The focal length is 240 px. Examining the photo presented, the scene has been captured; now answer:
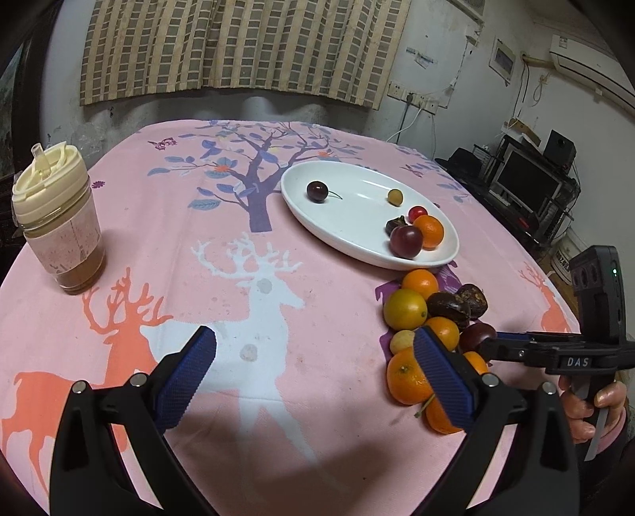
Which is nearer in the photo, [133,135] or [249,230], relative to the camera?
[249,230]

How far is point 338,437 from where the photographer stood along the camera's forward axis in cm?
12.8

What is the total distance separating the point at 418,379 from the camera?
0.14 m

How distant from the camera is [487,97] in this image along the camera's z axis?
100.3cm

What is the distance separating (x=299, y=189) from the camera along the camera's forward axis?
0.33m

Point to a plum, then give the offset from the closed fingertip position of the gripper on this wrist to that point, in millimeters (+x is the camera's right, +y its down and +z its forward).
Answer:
(405, 241), offset (101, -56, 124)

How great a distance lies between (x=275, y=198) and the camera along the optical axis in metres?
0.32

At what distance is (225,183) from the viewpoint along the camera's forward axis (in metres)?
0.33

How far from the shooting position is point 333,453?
11.9cm

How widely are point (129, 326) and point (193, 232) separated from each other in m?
0.12

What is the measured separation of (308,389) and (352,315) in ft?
0.26

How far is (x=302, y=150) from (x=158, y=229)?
1.168 ft

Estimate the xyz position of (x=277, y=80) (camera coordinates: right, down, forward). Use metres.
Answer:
(-0.153, -0.750, 0.805)

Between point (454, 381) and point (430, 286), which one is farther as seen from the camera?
point (430, 286)

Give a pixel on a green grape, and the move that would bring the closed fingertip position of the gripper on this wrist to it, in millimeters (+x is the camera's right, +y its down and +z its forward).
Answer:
(395, 197), offset (134, -140, 244)

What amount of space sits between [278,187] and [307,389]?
278 mm

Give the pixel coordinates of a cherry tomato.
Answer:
(417, 212)

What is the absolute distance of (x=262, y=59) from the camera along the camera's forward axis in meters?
0.75

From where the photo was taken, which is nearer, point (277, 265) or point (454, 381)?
point (454, 381)

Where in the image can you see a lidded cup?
(55, 218)

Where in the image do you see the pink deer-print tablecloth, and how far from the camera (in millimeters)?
(237, 278), 211 millimeters

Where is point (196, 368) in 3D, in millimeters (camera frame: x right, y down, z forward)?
(-49, 45, 87)

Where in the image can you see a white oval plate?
[357,242]
